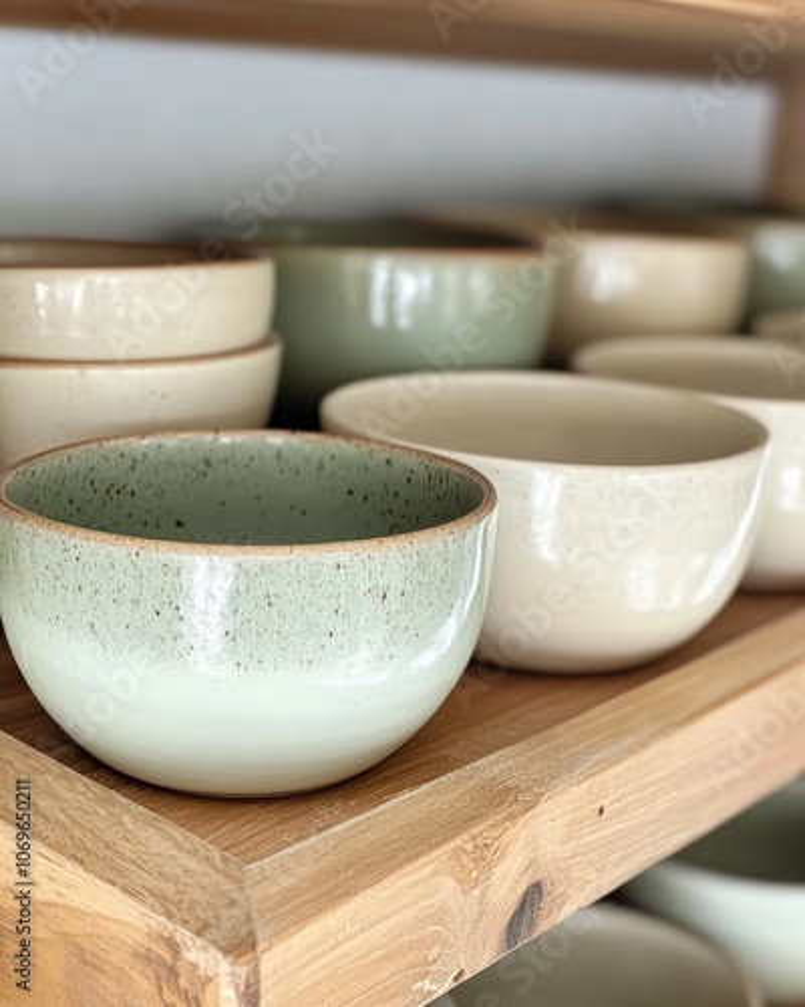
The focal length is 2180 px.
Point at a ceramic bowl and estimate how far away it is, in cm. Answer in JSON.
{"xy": [584, 504], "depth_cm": 75.5}
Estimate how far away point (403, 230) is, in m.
1.057
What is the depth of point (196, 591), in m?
0.641
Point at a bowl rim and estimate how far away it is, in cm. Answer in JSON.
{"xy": [556, 381], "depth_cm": 88.9}
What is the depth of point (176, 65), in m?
1.020
